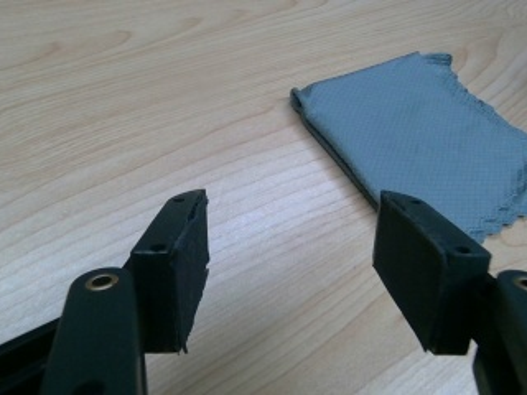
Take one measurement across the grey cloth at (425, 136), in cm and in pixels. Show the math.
Physical span ≈ 12.1 cm
Edges: (367, 69), (502, 225)
Span in the image = √((502 - 367)² + (225 - 69)²) = 206 px
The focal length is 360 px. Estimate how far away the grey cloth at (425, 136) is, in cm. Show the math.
Distance = focal length × physical span / span in the image = 360 × 12.1 / 206 = 21.1 cm
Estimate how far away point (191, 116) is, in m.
0.195
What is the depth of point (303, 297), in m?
0.148
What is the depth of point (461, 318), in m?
0.072
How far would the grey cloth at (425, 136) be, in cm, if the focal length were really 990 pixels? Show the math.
Distance = focal length × physical span / span in the image = 990 × 12.1 / 206 = 58.2 cm
